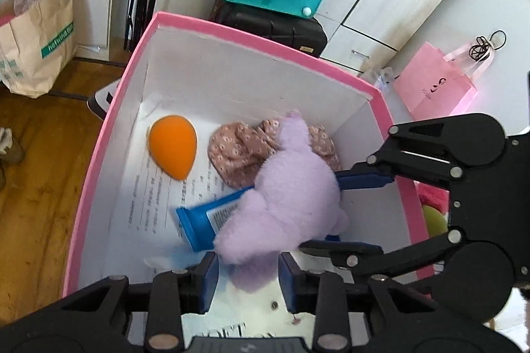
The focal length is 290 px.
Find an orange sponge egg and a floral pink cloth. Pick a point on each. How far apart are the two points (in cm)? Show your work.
Orange sponge egg: at (173, 151), depth ~ 21.7 cm
Floral pink cloth: at (244, 151), depth ~ 25.3 cm
Difference across the image ~ 5.6 cm
Depth difference = 25.3 - 21.7 = 3.6 cm
Distance = sqrt(difference across the image**2 + depth difference**2) = sqrt(5.6**2 + 3.6**2) = 6.7 cm
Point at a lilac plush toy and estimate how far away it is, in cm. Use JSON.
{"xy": [283, 208], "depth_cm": 17.1}
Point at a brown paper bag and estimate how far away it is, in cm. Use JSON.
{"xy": [32, 43], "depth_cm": 57.9}
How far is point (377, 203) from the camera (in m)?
0.218
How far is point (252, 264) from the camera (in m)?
0.157
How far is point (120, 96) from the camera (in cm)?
13.1
